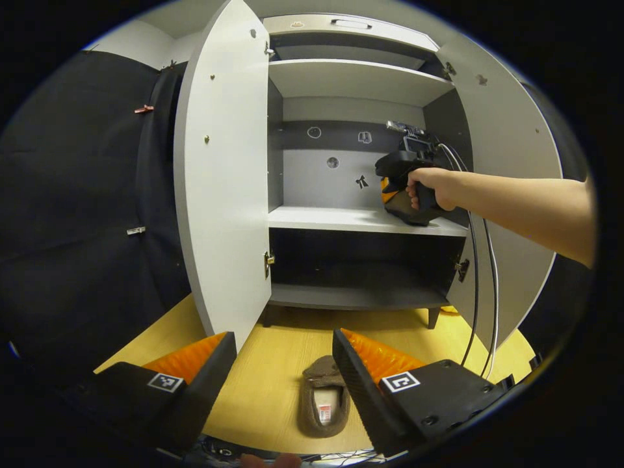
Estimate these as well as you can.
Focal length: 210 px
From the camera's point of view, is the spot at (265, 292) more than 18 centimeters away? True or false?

true

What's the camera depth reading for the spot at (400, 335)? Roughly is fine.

approx. 45 centimeters

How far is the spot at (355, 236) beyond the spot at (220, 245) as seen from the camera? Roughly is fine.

approx. 43 centimeters

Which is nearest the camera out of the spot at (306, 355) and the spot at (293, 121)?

the spot at (306, 355)

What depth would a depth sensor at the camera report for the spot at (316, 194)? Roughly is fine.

approx. 66 centimeters

